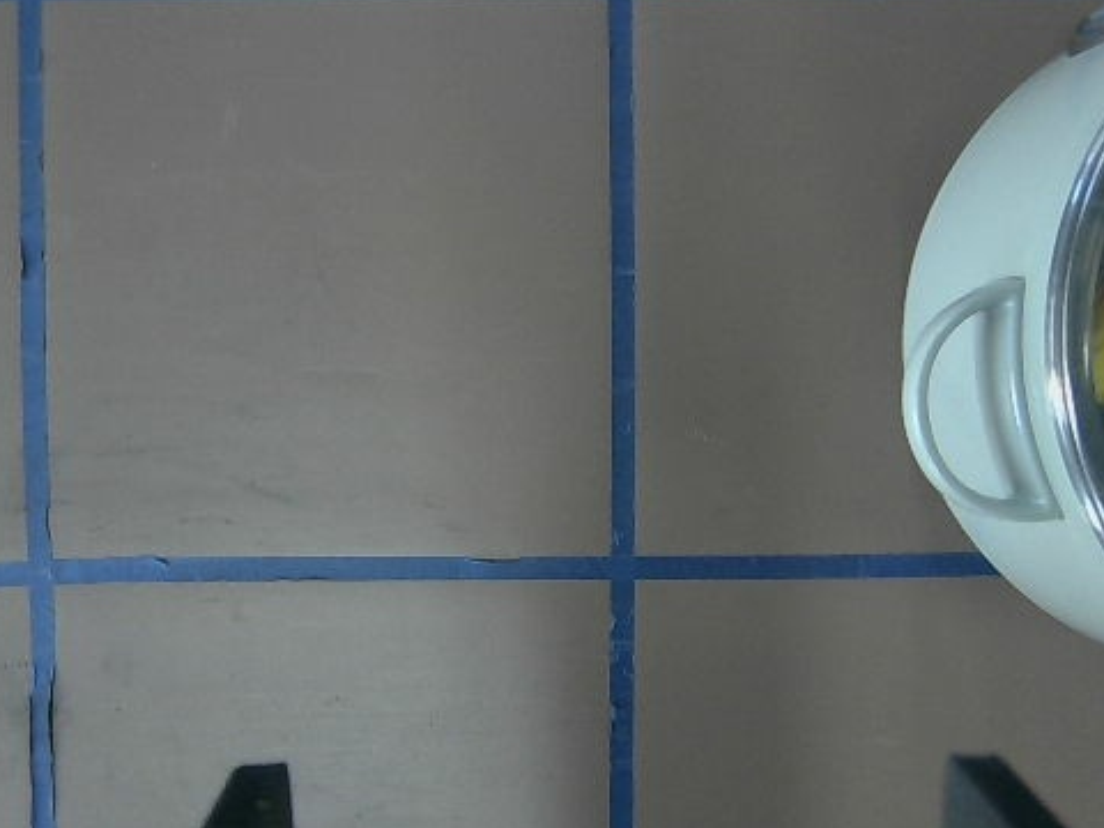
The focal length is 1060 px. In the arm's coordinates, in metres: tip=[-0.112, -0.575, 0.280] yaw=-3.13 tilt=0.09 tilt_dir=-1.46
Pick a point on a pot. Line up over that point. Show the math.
Pot: pixel (1089, 235)
Going straight down, the gripper lands at: (563, 529)
Gap right in the picture ≈ 0.146 m
Gap up in the picture ≈ 0.099 m
Picture right, in the arm's axes = (cos(yaw), sin(yaw)) = (cos(-3.13), sin(-3.13)) = (-1.000, -0.012)
Picture up, in the arm's axes = (-sin(yaw), cos(yaw)) = (0.012, -1.000)
Move = gap right · picture right + gap up · picture up = 0.146 · (-1.000, -0.012) + 0.099 · (0.012, -1.000) = (-0.145, -0.101) m
Goal = tip + move = (-0.112, -0.575) + (-0.145, -0.101) = (-0.257, -0.676) m
Distance to move = √((-0.145)² + (-0.101)²) = 0.177 m
Lined up to begin with (within 0.02 m)? 0.177 ≥ 0.02, so no
